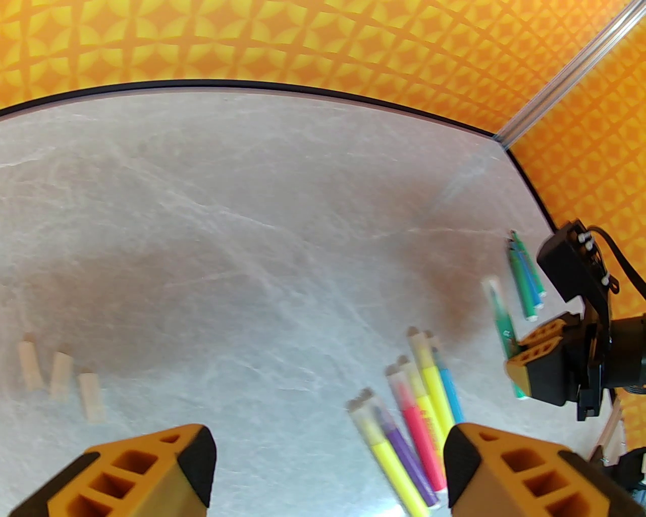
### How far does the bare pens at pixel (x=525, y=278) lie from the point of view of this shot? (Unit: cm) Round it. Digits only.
45

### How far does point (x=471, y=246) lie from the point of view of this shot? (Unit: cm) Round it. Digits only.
44

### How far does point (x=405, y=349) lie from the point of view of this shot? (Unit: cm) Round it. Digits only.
32

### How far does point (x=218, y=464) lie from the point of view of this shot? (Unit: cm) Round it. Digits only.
21

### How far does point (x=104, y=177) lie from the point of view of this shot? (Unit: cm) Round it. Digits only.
27

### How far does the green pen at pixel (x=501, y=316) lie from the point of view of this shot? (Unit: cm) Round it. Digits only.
27

